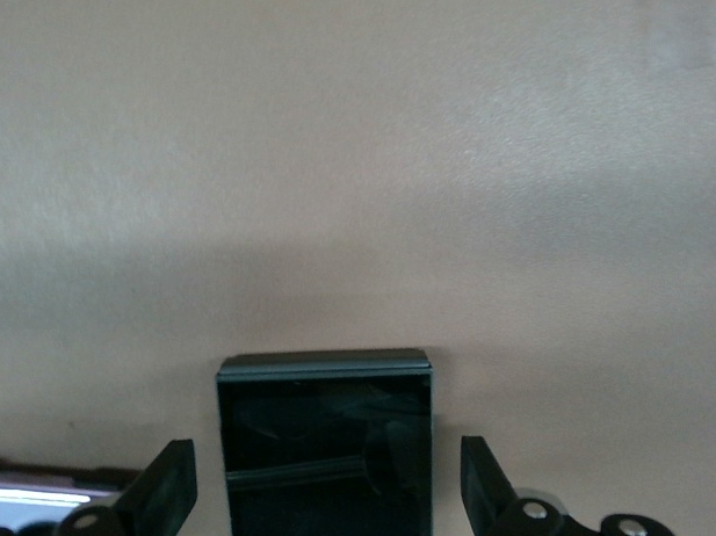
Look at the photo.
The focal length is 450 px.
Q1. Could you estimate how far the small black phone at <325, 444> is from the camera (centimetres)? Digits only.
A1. 15.0

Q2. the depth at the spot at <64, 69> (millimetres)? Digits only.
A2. 144

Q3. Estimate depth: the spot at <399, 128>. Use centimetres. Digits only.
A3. 15.0

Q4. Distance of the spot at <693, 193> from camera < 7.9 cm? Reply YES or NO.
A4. NO

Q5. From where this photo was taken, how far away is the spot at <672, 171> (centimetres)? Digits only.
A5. 15.4

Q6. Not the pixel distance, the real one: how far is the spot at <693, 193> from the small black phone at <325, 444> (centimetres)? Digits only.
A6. 15.3

